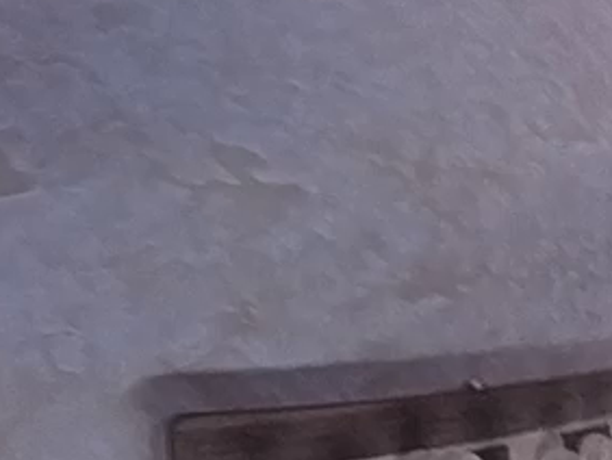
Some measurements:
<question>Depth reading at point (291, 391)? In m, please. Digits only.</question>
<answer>0.316</answer>
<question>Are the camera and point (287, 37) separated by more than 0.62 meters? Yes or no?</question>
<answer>No</answer>
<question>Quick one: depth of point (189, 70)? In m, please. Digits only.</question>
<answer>0.347</answer>
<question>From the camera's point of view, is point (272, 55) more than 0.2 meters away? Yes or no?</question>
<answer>Yes</answer>
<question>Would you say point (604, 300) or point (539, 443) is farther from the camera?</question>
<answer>point (604, 300)</answer>
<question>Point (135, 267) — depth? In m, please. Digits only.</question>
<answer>0.309</answer>
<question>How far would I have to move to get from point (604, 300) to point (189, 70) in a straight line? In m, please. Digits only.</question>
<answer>0.248</answer>
